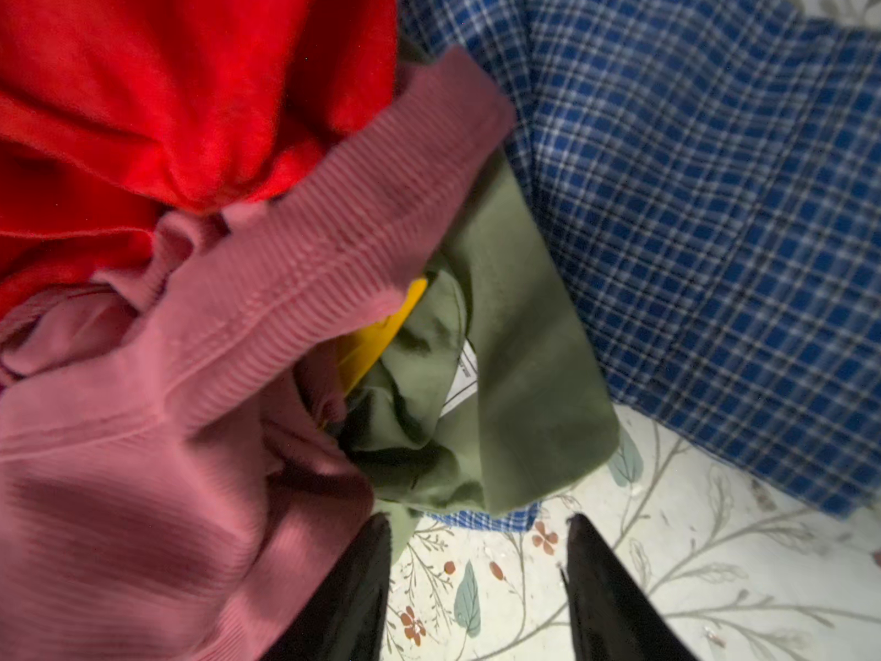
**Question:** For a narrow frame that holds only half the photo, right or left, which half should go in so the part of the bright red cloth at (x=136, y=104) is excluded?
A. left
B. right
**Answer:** B

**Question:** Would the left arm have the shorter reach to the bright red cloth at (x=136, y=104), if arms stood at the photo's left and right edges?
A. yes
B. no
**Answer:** A

